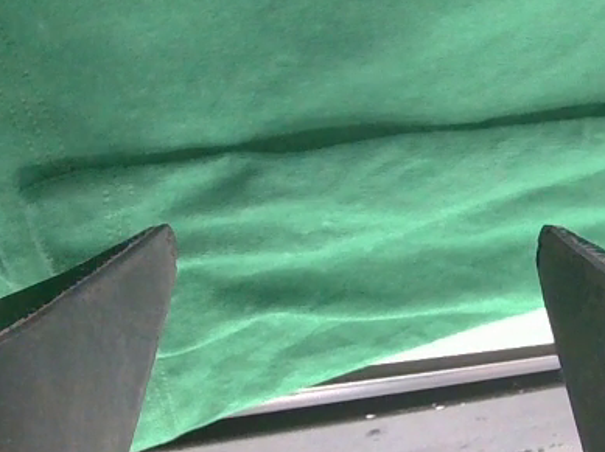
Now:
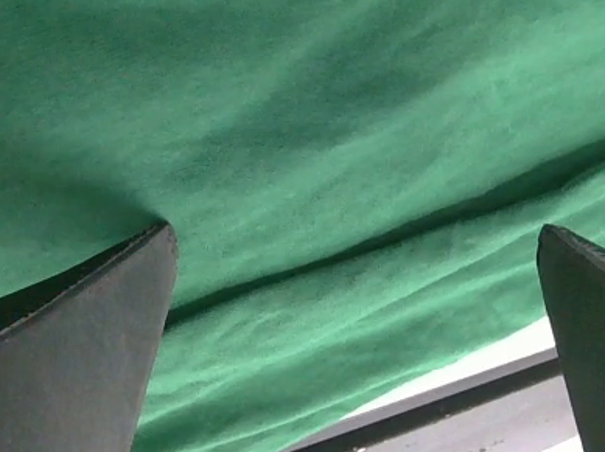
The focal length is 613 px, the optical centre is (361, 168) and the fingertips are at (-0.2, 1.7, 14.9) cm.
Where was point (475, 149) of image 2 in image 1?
out of view
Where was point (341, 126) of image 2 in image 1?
out of view
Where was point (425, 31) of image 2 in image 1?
out of view
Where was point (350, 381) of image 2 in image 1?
[448, 291]
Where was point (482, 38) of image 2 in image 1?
out of view
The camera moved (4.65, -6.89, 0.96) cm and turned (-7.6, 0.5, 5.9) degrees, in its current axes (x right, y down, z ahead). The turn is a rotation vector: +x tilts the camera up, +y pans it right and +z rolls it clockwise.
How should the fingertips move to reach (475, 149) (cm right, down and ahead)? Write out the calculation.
Same point in image 1: out of view, so can't triangulate
Estimated depth ≈ 18.1 cm
Right of the camera = (x - centre x) · depth / focal length = (475 - 361) · 18.1 / 613 = 3.4 cm
Down from the camera = (y - centre y) · depth / focal length = (149 - 168) · 18.1 / 613 = -0.6 cm
From the fingertips = (right, down, depth) - fingertips = (3.4, -0.6, 18.1) - (-0.2, 1.7, 14.9) = (3.6, -2.3, 3.2) cm
Between the fingers? no
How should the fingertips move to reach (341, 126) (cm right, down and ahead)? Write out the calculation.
Same point in image 1: out of view, so can't triangulate
Estimated depth ≈ 14.4 cm
Right of the camera = (x - centre x) · depth / focal length = (341 - 361) · 14.4 / 613 = -0.5 cm
Down from the camera = (y - centre y) · depth / focal length = (126 - 168) · 14.4 / 613 = -1.0 cm
From the fingertips = (right, down, depth) - fingertips = (-0.5, -1.0, 14.4) - (-0.2, 1.7, 14.9) = (-0.3, -2.7, -0.5) cm
Between the fingers? no
